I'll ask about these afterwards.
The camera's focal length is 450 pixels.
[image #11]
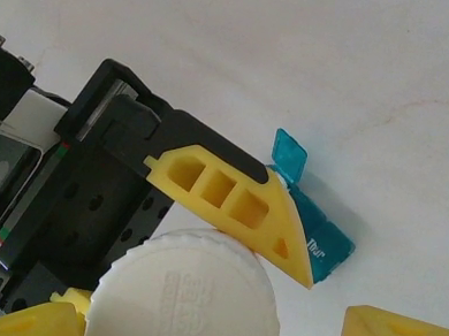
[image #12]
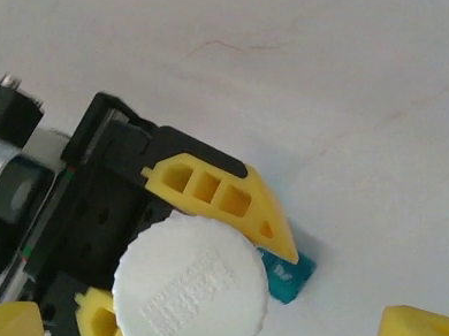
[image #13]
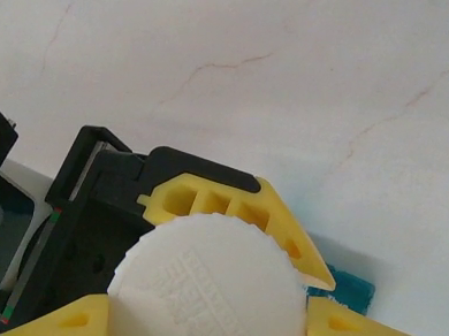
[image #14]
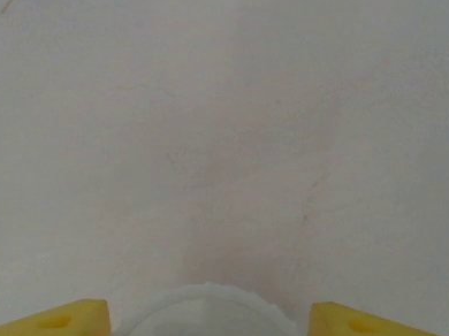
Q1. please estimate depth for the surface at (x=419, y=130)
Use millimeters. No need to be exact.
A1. The surface at (x=419, y=130) appears at a camera distance of 173 millimeters.

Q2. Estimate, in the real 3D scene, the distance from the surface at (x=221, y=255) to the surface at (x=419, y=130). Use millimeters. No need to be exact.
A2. The estimated distance from the surface at (x=419, y=130) to the surface at (x=221, y=255) is 88 millimeters.

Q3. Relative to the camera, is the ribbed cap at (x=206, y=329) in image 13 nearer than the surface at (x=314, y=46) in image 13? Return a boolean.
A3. true

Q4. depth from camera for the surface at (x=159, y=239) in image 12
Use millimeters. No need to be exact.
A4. The distance between the lens and the surface at (x=159, y=239) in image 12 is 120 millimeters.

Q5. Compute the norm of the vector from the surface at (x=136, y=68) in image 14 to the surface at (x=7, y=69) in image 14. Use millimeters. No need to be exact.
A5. The distance of the surface at (x=136, y=68) in image 14 from the surface at (x=7, y=69) in image 14 is about 54 millimeters.

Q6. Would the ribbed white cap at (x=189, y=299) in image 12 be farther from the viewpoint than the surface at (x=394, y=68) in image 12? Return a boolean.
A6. false

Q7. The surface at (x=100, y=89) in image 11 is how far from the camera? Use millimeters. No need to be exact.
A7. The distance from the camera to the surface at (x=100, y=89) in image 11 comes out to 161 millimeters.

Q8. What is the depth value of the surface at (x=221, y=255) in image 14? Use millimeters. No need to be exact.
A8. The scene depth at the surface at (x=221, y=255) in image 14 is 161 millimeters.

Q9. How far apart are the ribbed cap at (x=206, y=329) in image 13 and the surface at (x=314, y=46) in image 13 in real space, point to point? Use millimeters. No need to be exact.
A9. A string stretched from the ribbed cap at (x=206, y=329) in image 13 to the surface at (x=314, y=46) in image 13 would measure 308 millimeters.

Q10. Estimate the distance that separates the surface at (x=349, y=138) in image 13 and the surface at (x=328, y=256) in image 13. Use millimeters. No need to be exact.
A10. The surface at (x=349, y=138) in image 13 and the surface at (x=328, y=256) in image 13 are 86 millimeters apart.

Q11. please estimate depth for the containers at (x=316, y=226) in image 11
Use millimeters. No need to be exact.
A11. Seen from the camera, the containers at (x=316, y=226) in image 11 lies at a depth of 316 millimeters.

